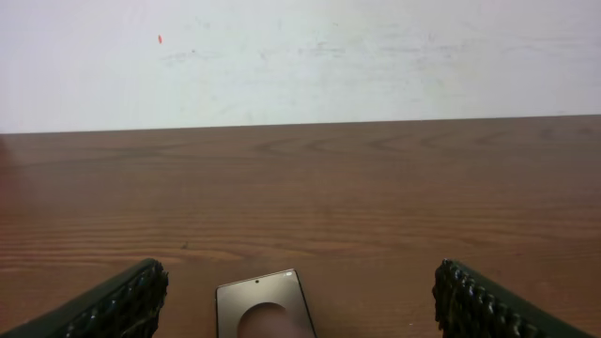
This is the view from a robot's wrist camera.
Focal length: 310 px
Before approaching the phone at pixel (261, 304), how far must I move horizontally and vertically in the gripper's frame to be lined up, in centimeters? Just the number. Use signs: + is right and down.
(-3.5, 14.9)
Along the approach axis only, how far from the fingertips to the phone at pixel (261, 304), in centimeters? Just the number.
11.4
